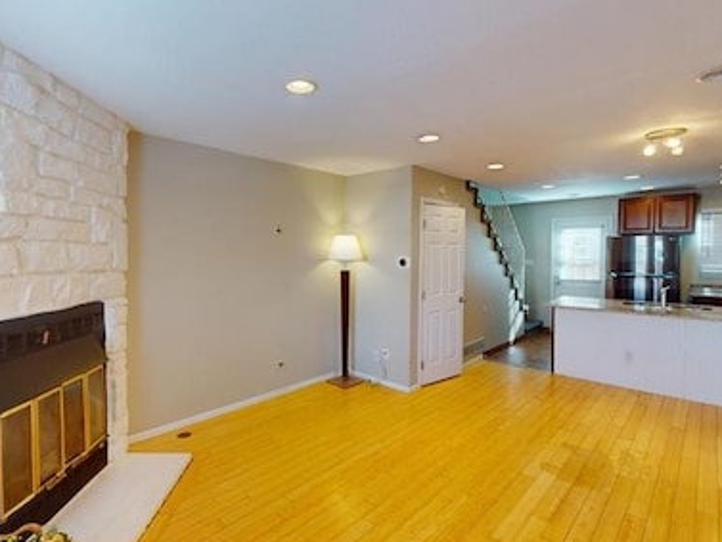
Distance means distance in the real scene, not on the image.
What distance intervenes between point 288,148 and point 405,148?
102 centimetres

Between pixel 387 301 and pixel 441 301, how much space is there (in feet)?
2.29

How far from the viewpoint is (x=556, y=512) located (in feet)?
7.78

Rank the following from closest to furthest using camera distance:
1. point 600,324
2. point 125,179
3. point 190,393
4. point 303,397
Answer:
1. point 125,179
2. point 190,393
3. point 303,397
4. point 600,324

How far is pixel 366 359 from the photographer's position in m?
4.64

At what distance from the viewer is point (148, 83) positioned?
2.04 meters

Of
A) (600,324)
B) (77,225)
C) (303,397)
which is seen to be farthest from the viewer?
(600,324)

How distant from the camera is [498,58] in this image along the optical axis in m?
1.90

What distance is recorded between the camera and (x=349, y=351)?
4.76 metres

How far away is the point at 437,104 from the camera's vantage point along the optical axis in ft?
8.16

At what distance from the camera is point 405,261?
169 inches

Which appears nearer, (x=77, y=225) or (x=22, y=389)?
(x=22, y=389)

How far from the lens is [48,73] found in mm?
1862

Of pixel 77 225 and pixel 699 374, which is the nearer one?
pixel 77 225

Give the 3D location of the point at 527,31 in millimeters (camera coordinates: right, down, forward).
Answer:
(660, -974, 1670)

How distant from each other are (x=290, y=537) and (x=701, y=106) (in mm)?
3451

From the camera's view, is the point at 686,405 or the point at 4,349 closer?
the point at 4,349

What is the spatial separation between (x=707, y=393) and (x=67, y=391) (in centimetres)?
527

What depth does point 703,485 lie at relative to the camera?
2697 mm

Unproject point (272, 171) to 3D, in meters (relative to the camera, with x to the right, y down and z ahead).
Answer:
(-0.90, -0.99, 3.89)

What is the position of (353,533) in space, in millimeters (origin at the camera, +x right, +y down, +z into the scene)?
(-59, 1353, 2128)

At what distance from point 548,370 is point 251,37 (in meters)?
4.91

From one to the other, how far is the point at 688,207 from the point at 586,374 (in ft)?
9.86
